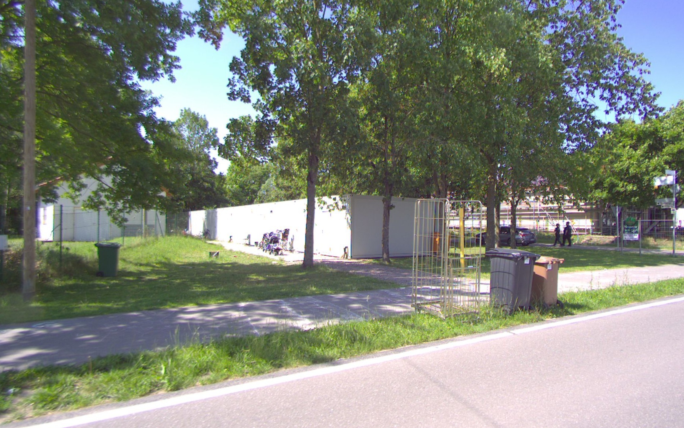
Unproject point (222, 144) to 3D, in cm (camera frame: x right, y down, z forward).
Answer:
(-446, -248, 1472)

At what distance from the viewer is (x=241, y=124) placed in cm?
1412

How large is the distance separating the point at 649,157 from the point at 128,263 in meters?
32.1

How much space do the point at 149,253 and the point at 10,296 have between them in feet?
32.5

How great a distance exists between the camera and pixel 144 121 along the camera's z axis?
13632 millimetres

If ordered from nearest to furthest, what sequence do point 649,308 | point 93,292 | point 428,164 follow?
point 649,308 → point 93,292 → point 428,164

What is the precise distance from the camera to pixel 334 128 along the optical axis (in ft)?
37.0

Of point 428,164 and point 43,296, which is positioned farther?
point 428,164

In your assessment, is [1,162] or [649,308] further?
[1,162]

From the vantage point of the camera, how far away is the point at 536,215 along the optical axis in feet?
130

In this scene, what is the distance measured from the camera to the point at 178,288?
336 inches

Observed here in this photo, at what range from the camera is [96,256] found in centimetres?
1464

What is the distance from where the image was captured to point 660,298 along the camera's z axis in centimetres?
756

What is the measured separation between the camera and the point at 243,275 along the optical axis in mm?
11756

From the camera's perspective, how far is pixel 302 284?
8.95 metres

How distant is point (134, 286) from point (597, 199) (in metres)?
36.7

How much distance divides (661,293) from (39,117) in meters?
13.7

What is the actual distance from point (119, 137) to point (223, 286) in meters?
5.89

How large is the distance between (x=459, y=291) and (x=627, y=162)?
89.4 ft

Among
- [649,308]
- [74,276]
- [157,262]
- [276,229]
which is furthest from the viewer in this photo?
[276,229]

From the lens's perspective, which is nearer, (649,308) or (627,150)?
(649,308)

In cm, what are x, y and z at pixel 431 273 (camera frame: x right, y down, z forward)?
(246, 157, 1070)

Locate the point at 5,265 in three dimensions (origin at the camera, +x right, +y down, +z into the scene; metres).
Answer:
(-8.46, 1.25, 9.98)
